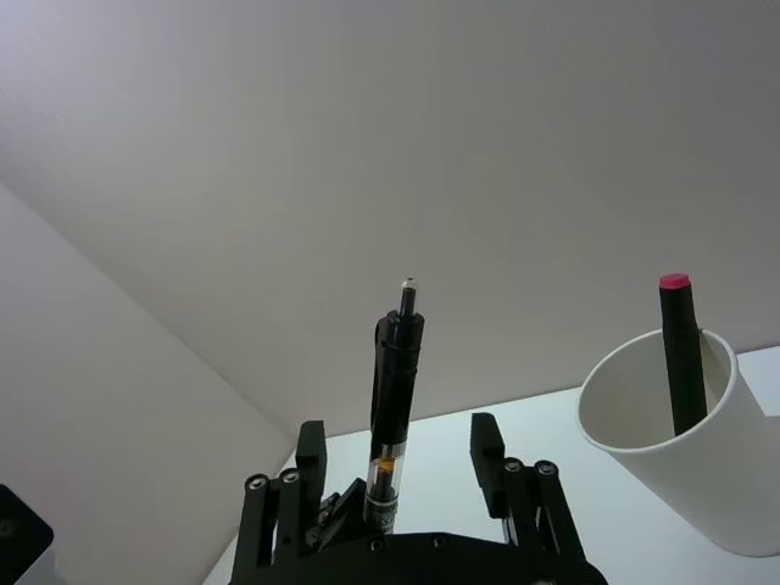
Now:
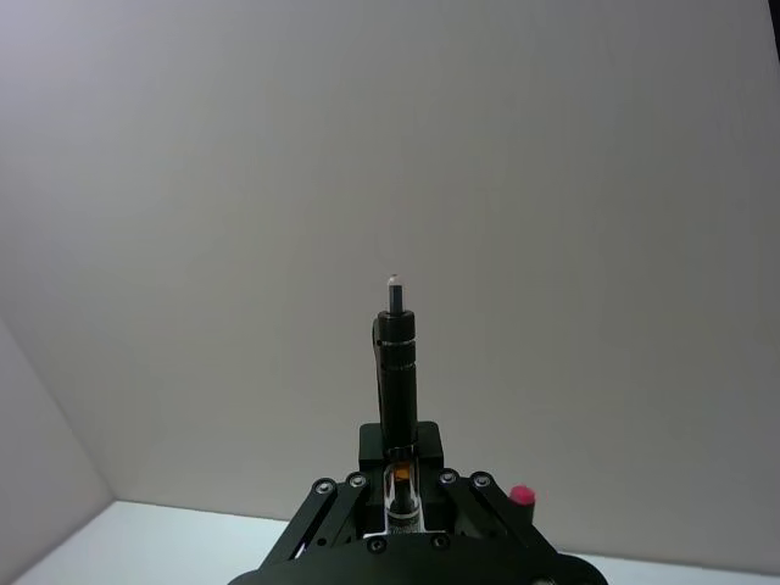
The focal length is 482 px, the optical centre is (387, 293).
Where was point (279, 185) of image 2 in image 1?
[319, 84]
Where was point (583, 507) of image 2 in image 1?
[737, 302]
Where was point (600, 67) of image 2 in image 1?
out of view
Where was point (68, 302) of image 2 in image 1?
[188, 285]
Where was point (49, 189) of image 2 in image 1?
[133, 186]
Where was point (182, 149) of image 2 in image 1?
[221, 91]
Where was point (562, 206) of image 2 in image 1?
out of view
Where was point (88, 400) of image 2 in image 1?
[236, 366]
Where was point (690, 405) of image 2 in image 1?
out of view
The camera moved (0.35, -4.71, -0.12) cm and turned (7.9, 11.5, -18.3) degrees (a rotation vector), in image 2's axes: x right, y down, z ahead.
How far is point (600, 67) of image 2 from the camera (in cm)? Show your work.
In image 1: out of view, so can't triangulate
Estimated depth ~ 24.4 cm
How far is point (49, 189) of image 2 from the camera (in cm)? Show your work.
In image 1: (133, 186)
Lens distortion: small
Corrected for the turn = (133, 186) rotated by (-7.9, -11.5, 18.3) degrees = (50, 147)
Parallax in y = 147 - 189 = -42 px
Pixels from centre = 147 - 293 = -146 px
Depth = (focal length * move down - pixels from centre * move ahead) / parallax = (482 * (-4.71) - (-146) * (-0.12)) / (-42) = (-2270.22 - 17.52) / (-42) = -2287.74 / (-42) = 54.5 cm
